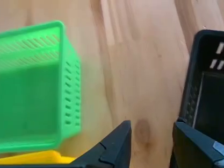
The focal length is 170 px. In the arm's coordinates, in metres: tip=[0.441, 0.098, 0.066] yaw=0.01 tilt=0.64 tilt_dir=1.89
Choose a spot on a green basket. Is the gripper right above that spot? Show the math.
Green basket: pixel (21, 87)
Spot straight below the gripper: (162, 131)
Error right in the image: about -0.172 m
Error up in the image: about 0.056 m
Image right, in the arm's axes = (cos(yaw), sin(yaw)) = (cos(0.01), sin(0.01)) = (1.000, 0.010)
Image up, in the arm's axes = (-sin(yaw), cos(yaw)) = (-0.010, 1.000)
Move = error right * image right + error up * image up = -0.172 * (1.000, 0.010) + 0.056 * (-0.010, 1.000) = (-0.173, 0.054) m
New position = tip + move = (0.441, 0.098) + (-0.173, 0.054) = (0.268, 0.152) m
Distance to move = sqrt((-0.173)^2 + 0.054^2) = 0.181 m
Lined up (within 0.02 m)? 0.181 >= 0.02, so no
